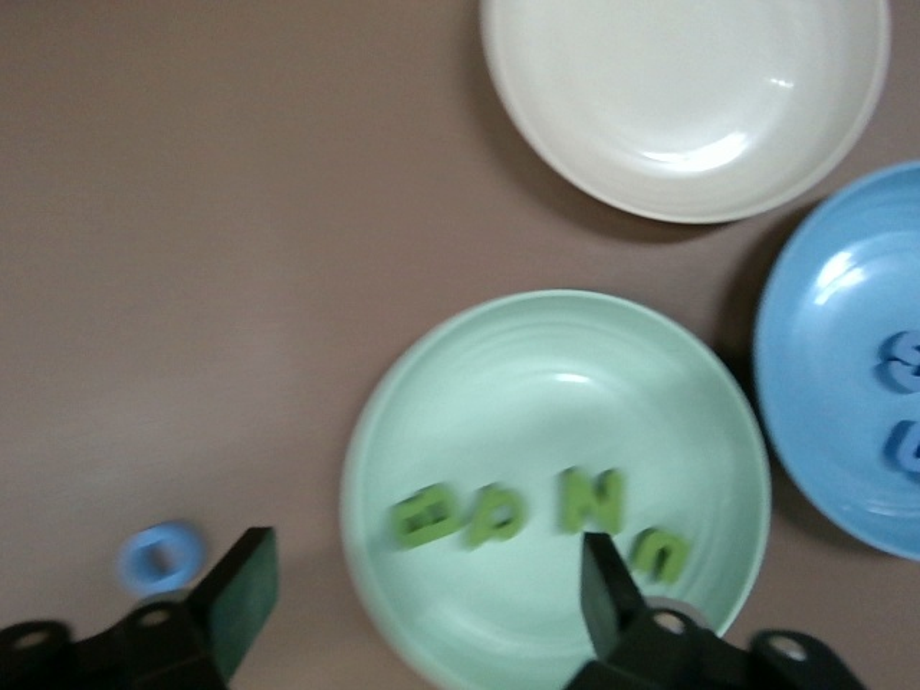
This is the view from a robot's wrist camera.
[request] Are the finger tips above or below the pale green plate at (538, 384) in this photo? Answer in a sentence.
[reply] The finger tips appear below the pale green plate at (538, 384) in the photo.
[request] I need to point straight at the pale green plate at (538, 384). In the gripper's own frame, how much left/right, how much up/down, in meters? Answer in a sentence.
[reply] To center the pale green plate at (538, 384) on the tool axis, the gripper moves 0.047 m to the right and 0.035 m up.
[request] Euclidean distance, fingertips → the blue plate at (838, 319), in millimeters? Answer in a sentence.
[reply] The blue plate at (838, 319) lies roughly 259 mm from the fingertips.
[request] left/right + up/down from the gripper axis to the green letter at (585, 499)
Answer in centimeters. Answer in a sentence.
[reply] To center the green letter at (585, 499) on the tool axis, the gripper moves 7.0 cm to the right and 2.1 cm down.
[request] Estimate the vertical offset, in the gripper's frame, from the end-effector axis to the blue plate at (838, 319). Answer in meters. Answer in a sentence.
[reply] The up/down offset of the blue plate at (838, 319) from the tool axis, in the end effector's frame, is 0.067 m up.
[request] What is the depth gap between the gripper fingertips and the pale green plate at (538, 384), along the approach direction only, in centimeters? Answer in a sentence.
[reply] Along the gripper's pointing direction, the pale green plate at (538, 384) lies ahead of the fingertips by 12.0 cm.
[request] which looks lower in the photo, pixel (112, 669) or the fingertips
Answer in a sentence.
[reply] In the photo, pixel (112, 669) appears lower than the fingertips.
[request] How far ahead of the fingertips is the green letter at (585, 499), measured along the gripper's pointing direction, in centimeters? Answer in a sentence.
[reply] Along the tool axis, the green letter at (585, 499) sits beyond the tool tip by 11.0 cm.
